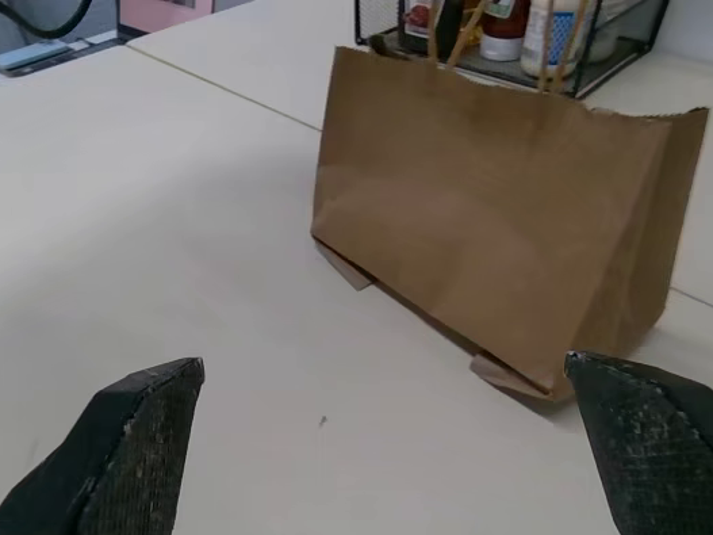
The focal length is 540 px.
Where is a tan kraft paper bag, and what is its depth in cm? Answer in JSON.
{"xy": [521, 213], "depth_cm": 25.7}
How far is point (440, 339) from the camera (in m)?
0.313
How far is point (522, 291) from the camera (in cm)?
26.1
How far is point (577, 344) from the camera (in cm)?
24.7
